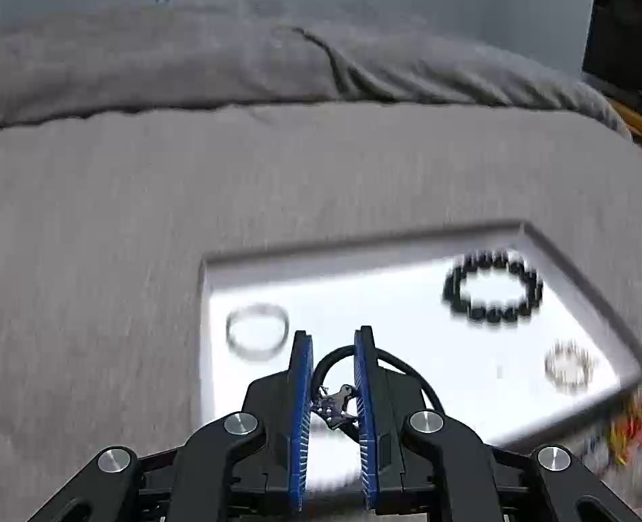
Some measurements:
How far is point (299, 36) from point (408, 30)? [m] Leave out the unit. Answer: 0.414
the depth at point (393, 506)? [m] Leave out the unit. Answer: 0.066
Which is further off, point (23, 421) or point (553, 327)? Answer: point (553, 327)
Please tell me the depth of point (408, 30) as seen from the camera. [m] Leave out the unit. Answer: 0.984
I'm trying to tell which is farther from the camera, point (220, 62) or point (473, 24). Answer: point (473, 24)
Tell me if point (299, 36) is beyond 0.56m from the camera. Answer: yes
If you stretched a string from point (473, 24) straight to point (553, 327), how long would it be? [m] Leave out the unit. Answer: 2.605
